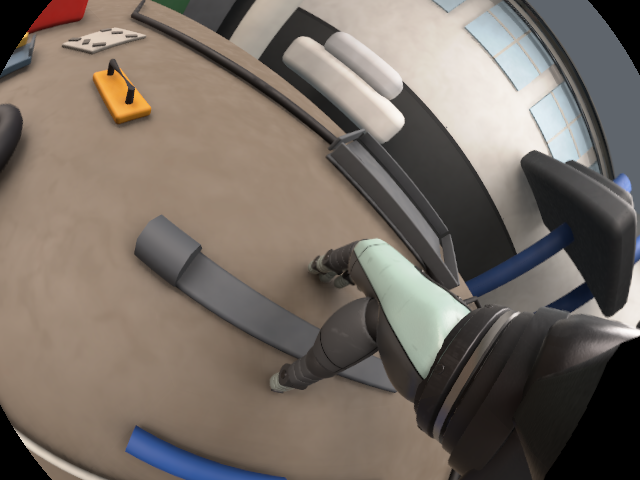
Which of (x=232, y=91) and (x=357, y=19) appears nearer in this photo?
(x=232, y=91)

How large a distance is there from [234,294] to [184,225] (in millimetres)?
74

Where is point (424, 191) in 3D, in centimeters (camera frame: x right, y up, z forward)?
(170.1, 79.0, 319.1)

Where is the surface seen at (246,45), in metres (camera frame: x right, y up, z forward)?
(-0.567, 1.501, 1.126)

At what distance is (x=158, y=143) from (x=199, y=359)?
216mm

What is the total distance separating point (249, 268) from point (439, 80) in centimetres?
352.5

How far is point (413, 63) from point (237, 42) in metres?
2.475

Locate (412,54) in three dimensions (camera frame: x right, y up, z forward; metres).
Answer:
(1.328, 2.663, 2.101)

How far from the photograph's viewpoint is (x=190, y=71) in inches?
10.52

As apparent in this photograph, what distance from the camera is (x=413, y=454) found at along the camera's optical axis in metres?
0.167

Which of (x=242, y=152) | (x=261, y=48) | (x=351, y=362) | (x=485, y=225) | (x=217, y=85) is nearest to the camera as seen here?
(x=351, y=362)

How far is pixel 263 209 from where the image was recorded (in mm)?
229

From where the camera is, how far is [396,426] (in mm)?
182

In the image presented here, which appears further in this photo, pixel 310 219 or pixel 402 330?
pixel 310 219

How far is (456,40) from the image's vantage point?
1683mm

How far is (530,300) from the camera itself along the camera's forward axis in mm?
2376

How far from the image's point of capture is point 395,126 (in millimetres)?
1865

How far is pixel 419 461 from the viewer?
0.538 feet

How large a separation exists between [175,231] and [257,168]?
0.498 ft

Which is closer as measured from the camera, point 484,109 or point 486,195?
point 484,109

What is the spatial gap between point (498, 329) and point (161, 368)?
177 mm

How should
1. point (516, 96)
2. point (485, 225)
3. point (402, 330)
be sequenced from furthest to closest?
1. point (485, 225)
2. point (516, 96)
3. point (402, 330)

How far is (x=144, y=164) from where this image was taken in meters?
0.153
